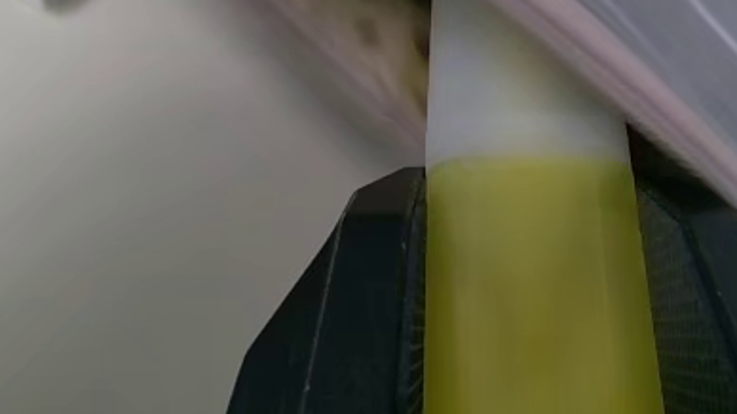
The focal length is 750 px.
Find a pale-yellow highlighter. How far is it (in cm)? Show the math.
Location: (536, 335)
Edge pixels: (428, 231), (641, 231)
Apparent size = 641 - 428 = 213 px
Physical size ≈ 2.4 cm
Distance = focal length * physical size / apparent size = 750 * 2.4 / 213 = 8.5 cm
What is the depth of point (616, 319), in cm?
7.9
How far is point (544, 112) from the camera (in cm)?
9.0
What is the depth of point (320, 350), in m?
0.06
